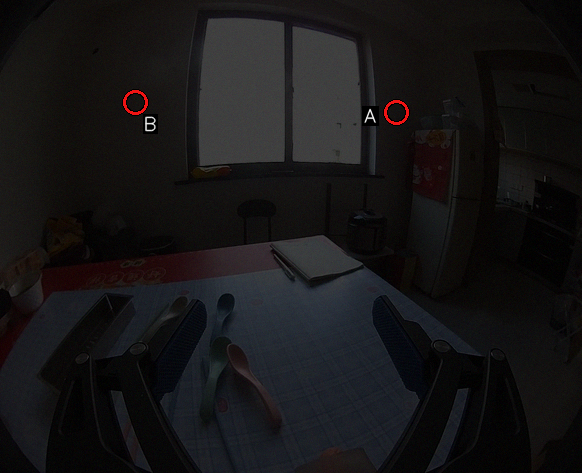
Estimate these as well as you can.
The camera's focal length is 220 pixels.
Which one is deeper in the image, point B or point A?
My answer is point A.

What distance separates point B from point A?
About 2.00 metres, straight-line.

